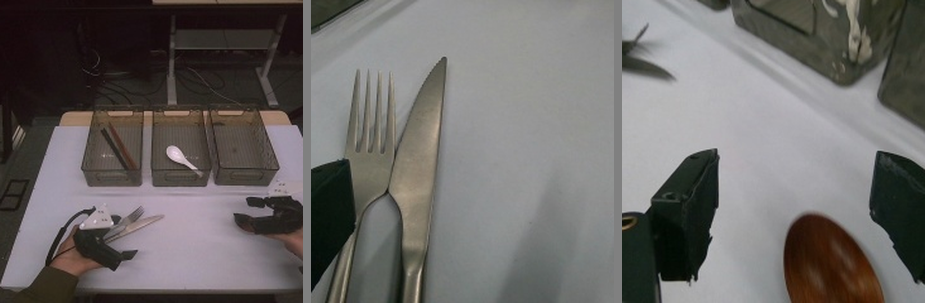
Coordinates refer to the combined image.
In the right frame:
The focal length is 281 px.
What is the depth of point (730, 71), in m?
0.25
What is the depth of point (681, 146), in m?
0.21
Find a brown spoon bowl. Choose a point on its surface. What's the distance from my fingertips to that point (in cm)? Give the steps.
Where the fingertips would meet: pixel (789, 164), depth ≈ 11.2 cm
Brown spoon bowl: pixel (830, 264), depth ≈ 13.6 cm
Ahead = object depth - fingertip depth = 13.6 - 11.2 = 2.4 cm
Right of the fingertips ≈ 2.2 cm
Down from the fingertips ≈ 5.0 cm
Total distance = √(ahead² + right² + down²) = √(2.4² + 2.2² + 5.0²) = 6.0 cm
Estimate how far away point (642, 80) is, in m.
0.26
